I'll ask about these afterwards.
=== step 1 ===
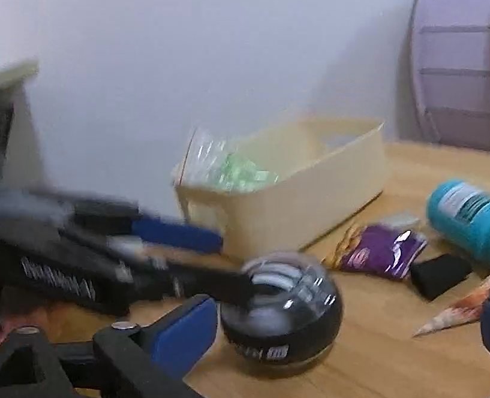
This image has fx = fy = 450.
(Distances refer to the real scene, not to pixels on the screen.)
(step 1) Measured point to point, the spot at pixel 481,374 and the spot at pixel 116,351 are twenty centimetres apart.
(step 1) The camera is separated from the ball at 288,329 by twenty-three centimetres.
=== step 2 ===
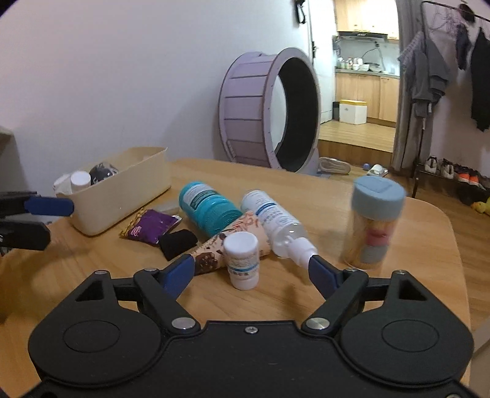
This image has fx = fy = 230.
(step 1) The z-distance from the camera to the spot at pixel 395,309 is twenty-eight centimetres.
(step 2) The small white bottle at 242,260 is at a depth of seventeen centimetres.
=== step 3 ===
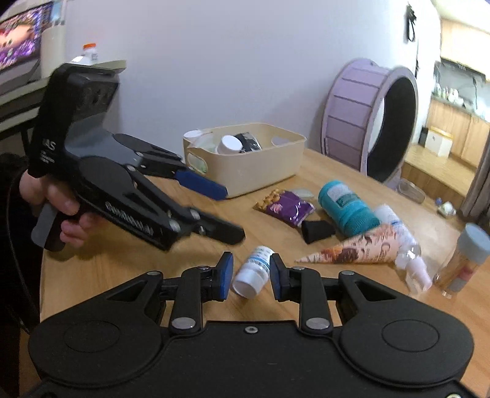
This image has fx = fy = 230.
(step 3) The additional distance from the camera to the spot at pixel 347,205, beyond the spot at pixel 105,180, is fourteen centimetres.
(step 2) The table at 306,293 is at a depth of eighteen centimetres.
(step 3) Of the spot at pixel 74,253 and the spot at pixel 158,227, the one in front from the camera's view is the spot at pixel 158,227.
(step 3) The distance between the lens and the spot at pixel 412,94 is one hundred eight centimetres.
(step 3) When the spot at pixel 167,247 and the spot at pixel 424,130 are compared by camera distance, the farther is the spot at pixel 424,130.
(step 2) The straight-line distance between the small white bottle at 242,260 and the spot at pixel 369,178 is fourteen centimetres.
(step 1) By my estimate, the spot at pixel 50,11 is seventy-eight centimetres from the camera.
